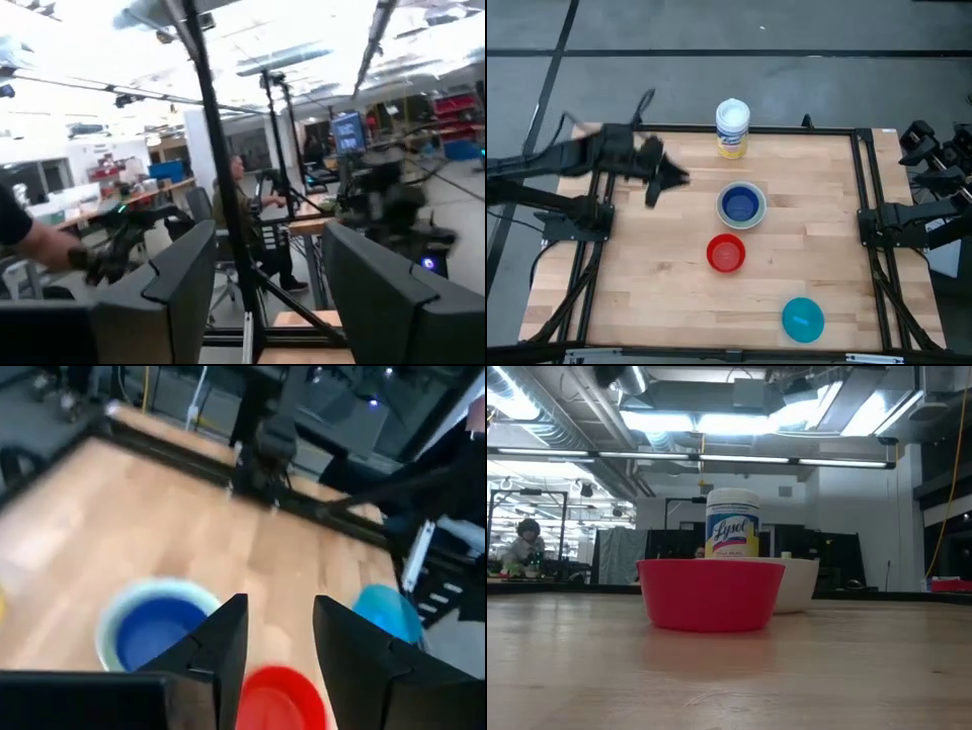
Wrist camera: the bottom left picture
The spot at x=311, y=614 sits 56 cm from the camera.
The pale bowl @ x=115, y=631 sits 39 cm from the camera.
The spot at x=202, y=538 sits 60 cm from the camera.
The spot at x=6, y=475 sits 54 cm from the camera.
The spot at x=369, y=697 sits 7 cm from the camera.
